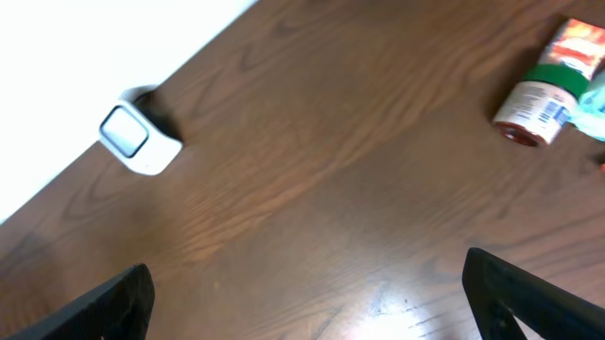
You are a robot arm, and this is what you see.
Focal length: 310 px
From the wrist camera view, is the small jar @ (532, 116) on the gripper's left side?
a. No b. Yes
a. No

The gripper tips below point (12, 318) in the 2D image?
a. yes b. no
b. no

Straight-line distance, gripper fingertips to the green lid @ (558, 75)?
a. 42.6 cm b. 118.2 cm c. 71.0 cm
a. 42.6 cm

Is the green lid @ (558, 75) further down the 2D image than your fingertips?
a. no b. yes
a. no

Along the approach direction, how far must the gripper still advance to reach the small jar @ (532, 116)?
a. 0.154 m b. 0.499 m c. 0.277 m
c. 0.277 m

